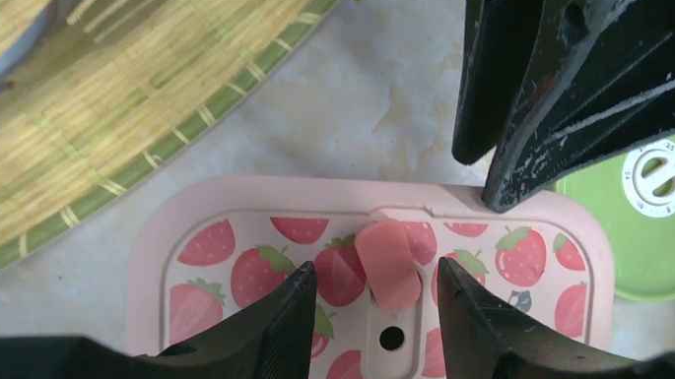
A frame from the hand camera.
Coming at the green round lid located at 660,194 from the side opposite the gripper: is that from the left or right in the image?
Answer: right
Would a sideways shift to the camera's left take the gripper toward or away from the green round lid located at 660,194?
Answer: away from
